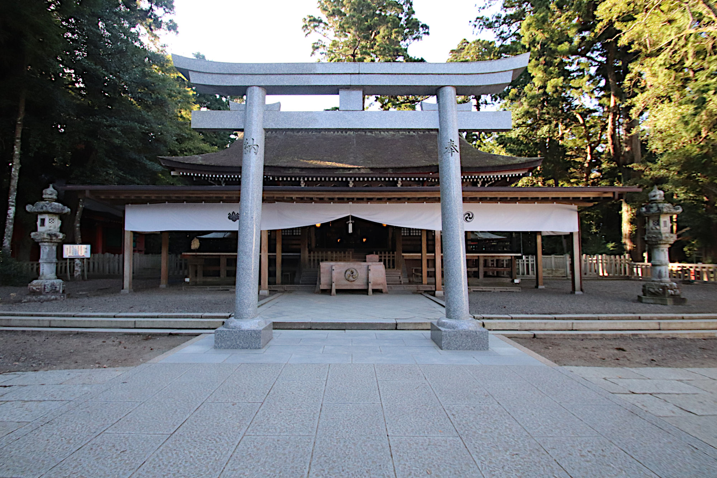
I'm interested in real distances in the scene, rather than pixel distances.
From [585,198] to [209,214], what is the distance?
10.9 metres

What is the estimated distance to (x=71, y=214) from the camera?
15.5m

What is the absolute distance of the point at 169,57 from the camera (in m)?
19.7

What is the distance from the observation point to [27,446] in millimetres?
2174

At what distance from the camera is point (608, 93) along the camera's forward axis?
59.3 ft

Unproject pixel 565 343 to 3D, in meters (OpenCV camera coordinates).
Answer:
(3.44, 1.73, 5.45)

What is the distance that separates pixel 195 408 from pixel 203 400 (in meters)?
0.15

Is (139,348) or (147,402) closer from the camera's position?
(147,402)

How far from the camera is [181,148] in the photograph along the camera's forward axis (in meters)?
18.5

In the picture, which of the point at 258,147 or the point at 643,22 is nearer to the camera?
the point at 258,147

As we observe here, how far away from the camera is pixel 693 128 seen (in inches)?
433

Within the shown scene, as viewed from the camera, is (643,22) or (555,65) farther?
(555,65)

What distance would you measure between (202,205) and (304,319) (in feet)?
17.9

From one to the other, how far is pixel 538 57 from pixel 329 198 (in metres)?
16.4

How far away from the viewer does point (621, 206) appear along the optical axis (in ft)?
60.2

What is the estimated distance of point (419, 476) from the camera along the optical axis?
1.88 meters

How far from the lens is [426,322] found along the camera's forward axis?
589 centimetres

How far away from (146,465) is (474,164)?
12.3 m

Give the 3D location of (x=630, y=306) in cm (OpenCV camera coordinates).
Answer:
(632, 157, 763)

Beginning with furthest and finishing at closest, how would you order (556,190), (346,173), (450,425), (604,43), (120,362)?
(604,43), (346,173), (556,190), (120,362), (450,425)

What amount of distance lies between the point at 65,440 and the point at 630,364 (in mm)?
6000

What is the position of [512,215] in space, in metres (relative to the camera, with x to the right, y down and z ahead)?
(4.47, -0.68, 9.52)

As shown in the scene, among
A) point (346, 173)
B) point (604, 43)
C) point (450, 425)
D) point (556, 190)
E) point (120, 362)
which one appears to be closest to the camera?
point (450, 425)
